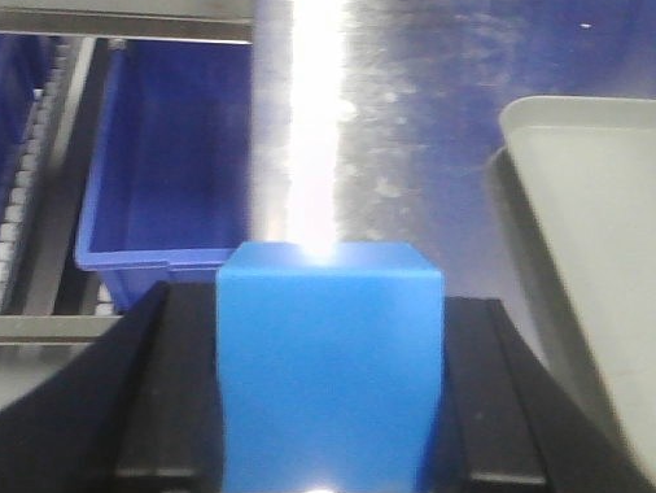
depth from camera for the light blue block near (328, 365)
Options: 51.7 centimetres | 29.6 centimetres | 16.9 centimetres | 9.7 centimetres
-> 9.7 centimetres
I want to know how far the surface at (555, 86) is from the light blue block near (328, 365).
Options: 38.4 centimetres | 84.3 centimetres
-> 38.4 centimetres
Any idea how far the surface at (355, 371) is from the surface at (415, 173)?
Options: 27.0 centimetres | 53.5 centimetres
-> 27.0 centimetres
